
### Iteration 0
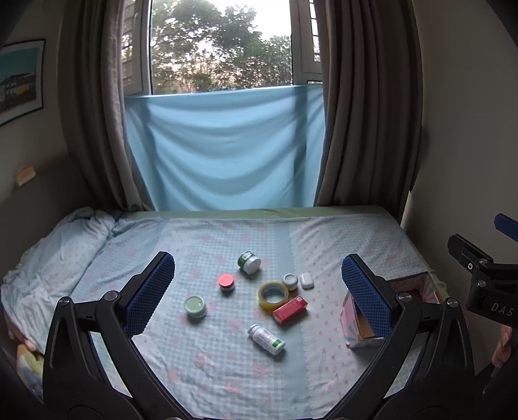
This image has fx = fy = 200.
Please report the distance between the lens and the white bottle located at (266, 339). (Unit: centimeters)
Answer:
43 cm.
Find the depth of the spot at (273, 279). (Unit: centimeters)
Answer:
66 cm.

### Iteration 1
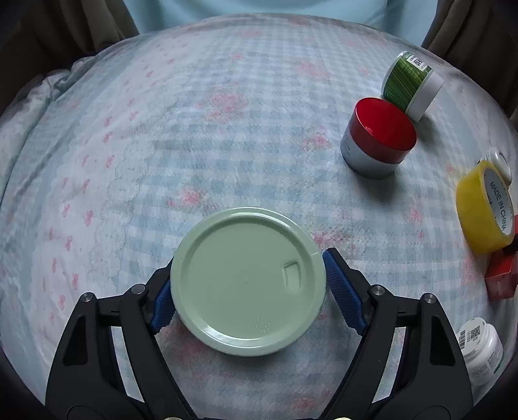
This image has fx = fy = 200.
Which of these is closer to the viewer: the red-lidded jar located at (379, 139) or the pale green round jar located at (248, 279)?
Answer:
The pale green round jar.
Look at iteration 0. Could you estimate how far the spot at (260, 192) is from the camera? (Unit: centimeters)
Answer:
125 cm.
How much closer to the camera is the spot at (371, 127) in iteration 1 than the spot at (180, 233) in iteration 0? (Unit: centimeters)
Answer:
77 cm.
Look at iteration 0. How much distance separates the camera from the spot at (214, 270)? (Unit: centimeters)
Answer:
71 cm.
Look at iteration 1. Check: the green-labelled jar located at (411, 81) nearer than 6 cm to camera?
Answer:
No.
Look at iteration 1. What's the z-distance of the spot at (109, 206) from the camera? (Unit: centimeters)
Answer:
13 cm.
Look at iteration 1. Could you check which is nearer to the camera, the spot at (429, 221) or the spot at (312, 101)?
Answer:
The spot at (429, 221).
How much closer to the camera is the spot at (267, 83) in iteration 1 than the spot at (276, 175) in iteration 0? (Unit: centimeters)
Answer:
101 cm.
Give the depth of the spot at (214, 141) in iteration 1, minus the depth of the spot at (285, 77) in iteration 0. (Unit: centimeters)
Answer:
-80 cm.
